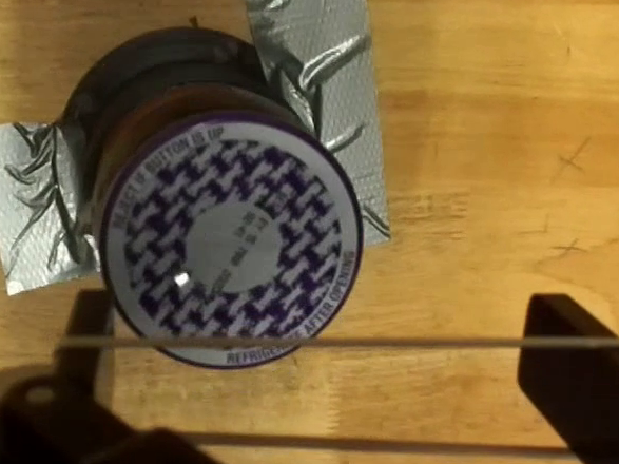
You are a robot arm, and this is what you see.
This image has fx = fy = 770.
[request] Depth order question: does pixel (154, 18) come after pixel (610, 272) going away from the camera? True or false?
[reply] False.
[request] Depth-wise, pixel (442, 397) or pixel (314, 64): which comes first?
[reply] Pixel (314, 64).
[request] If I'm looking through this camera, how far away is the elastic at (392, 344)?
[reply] About 35.4cm.
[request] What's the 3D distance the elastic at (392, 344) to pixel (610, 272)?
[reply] About 9.9cm.
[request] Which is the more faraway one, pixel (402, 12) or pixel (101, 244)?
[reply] Pixel (402, 12).
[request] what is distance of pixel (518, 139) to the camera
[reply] About 34.3cm.
